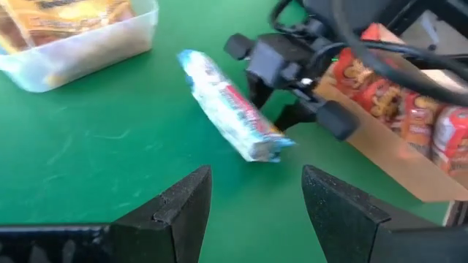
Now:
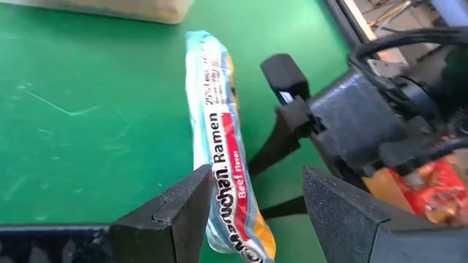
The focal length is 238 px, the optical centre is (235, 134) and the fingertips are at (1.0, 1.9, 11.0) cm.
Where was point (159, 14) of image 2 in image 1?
[136, 50]
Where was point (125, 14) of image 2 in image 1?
[116, 60]
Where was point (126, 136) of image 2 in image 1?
[156, 136]
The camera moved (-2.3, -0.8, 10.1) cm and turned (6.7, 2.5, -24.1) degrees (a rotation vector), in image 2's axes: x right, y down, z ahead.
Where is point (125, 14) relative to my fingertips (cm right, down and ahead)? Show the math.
Same point in image 1: (116, 60)
Lens distortion: small
With the camera's turn undone = (116, 60) rotated by (-6.7, -2.5, 24.1) degrees = (143, 45)
Parallax in y = 45 − 14 = 31 px
Pixels from centre = 45 − 134 = -89 px
Depth = (focal length × move down − pixels from centre × move ahead) / parallax = (238 × (-0.8) − (-89) × 10.1) / 31 = (-190.4 − (-898.9)) / 31 = 708.5 / 31 = 22.9 cm
Right of the camera ≈ -10.8 cm
Down from the camera ≈ -11.7 cm
From the fingertips = (right, down, depth) − fingertips = (-10.8, -11.7, 22.9) − (1.0, 1.9, 11.0) = (-11.8, -13.6, 11.9) cm
If I closed now, would that point be between the fingertips? no
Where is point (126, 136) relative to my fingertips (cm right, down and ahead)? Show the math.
Same point in image 1: (156, 136)
Lens distortion: small
With the camera's turn undone = (156, 136) rotated by (-6.7, -2.5, 24.1) degrees = (145, 128)
Parallax in x = 145 − 126 = 19 px
Pixels from centre = 145 − 235 = -90 px
Depth = (focal length × move right − pixels from centre × move ahead) / parallax = (238 × (-2.3) − (-90) × 10.1) / 19 = (-547.4 − (-909)) / 19 = 361.6 / 19 = 19.0 cm
Right of the camera ≈ -8.9 cm
Down from the camera ≈ 0.2 cm
From the fingertips = (right, down, depth) − fingertips = (-8.9, 0.2, 19.0) − (1.0, 1.9, 11.0) = (-9.9, -1.7, 8.0) cm
If I closed now, would that point be between the fingertips? no
